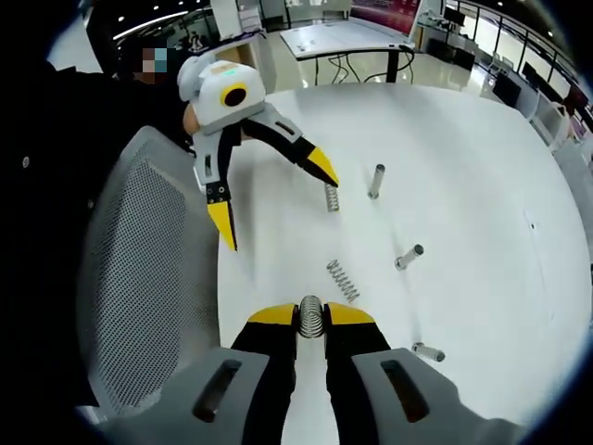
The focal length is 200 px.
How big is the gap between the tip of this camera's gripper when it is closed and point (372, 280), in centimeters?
11.7

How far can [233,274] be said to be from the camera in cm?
23.8

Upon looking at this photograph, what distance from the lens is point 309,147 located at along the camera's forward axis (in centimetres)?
21.0

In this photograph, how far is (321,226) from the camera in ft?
0.835

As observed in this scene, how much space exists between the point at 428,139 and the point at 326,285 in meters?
0.333

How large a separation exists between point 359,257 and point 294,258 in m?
0.080

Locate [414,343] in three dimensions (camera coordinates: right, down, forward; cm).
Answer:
(13.0, 14.9, 16.8)

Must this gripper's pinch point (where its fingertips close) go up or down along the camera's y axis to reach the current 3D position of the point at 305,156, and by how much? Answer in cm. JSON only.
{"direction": "up", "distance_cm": 12.9}

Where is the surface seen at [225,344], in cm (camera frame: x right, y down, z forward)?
(-9.9, 16.0, 19.4)

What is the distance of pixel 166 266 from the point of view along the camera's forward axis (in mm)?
207

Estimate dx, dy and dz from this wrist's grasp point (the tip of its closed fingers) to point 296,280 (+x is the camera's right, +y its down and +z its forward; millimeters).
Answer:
(-13, 13, 100)

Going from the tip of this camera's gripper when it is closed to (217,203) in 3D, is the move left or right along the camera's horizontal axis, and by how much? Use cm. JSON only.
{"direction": "left", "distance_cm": 8.7}

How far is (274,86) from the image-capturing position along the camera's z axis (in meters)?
1.925

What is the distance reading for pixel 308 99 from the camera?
0.407m

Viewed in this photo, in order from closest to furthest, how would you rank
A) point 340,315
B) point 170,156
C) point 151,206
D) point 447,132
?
point 340,315, point 151,206, point 170,156, point 447,132

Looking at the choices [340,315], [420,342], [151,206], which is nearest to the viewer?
[340,315]

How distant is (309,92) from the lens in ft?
1.400

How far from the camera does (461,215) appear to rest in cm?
23.1

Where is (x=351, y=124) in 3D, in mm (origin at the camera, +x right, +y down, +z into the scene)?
(92, -181, 344)

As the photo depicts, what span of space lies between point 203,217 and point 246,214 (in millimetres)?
90

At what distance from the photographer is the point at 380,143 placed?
31.3 centimetres

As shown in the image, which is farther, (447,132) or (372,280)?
(447,132)

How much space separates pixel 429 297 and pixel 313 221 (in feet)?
0.601

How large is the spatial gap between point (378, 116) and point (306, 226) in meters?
0.288

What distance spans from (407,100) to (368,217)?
36.5 cm

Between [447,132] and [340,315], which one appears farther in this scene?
[447,132]
